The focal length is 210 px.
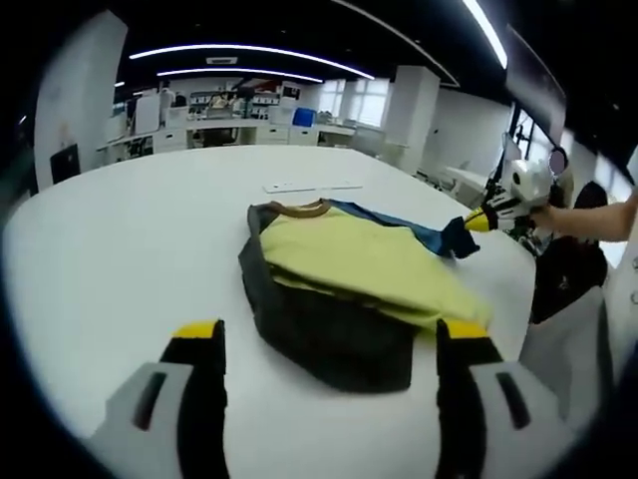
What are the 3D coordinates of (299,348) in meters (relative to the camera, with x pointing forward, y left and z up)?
(0.161, 0.025, -0.098)

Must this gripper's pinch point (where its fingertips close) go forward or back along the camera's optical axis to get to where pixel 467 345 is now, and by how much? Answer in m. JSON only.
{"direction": "back", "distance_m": 0.051}

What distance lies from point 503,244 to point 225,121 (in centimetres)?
277.1

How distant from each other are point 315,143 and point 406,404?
8.939 feet

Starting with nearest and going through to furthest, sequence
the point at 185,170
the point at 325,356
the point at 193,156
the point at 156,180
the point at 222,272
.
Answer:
the point at 325,356 < the point at 222,272 < the point at 156,180 < the point at 185,170 < the point at 193,156

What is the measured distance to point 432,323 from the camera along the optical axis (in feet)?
0.616

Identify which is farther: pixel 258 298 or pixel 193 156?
pixel 193 156

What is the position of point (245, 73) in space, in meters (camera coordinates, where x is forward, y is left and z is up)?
(4.633, 2.522, 4.861)

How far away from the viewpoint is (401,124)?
405.5 cm

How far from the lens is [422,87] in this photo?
3.465m

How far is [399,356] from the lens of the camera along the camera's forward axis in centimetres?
17.6

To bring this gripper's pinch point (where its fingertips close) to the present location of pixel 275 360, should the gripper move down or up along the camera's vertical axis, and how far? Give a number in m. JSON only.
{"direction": "down", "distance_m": 0.068}

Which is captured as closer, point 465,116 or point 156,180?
point 156,180

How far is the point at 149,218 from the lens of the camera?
299 millimetres

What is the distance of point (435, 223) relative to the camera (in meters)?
0.510

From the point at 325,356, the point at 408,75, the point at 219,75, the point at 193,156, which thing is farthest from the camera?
the point at 219,75

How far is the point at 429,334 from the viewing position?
218mm

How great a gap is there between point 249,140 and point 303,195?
2271 mm

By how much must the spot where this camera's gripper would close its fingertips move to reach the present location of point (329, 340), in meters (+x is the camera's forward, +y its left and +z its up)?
(0.054, -0.003, -0.048)

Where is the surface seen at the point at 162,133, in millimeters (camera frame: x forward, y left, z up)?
(1414, 1641, 996)

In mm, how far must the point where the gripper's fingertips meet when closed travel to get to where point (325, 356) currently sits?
71

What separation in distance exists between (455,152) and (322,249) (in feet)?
17.820

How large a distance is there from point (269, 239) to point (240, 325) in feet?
0.499

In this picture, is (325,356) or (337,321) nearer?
(325,356)

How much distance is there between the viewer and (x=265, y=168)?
2.067ft

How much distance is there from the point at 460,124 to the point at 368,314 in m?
5.689

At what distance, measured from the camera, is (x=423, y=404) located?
0.140 m
